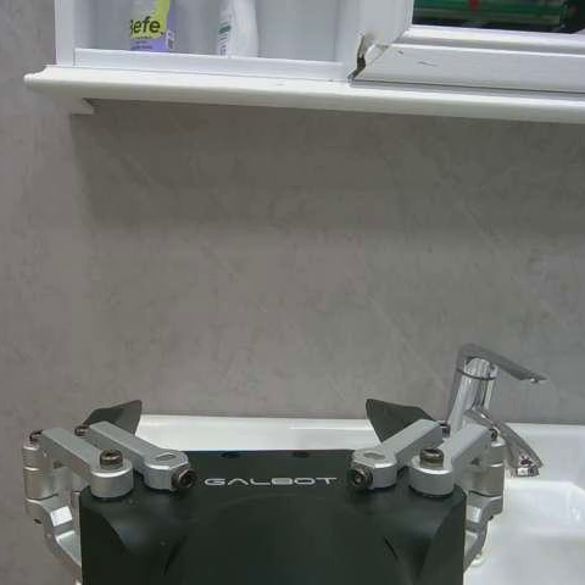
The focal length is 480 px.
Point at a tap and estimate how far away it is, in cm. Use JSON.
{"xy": [478, 366], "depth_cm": 51.7}
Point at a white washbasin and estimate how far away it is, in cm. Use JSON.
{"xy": [553, 536], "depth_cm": 53.0}
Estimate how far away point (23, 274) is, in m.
0.579
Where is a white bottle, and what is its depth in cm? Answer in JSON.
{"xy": [237, 33], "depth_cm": 48.0}
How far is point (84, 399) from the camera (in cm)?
61.3
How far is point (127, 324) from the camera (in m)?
0.594
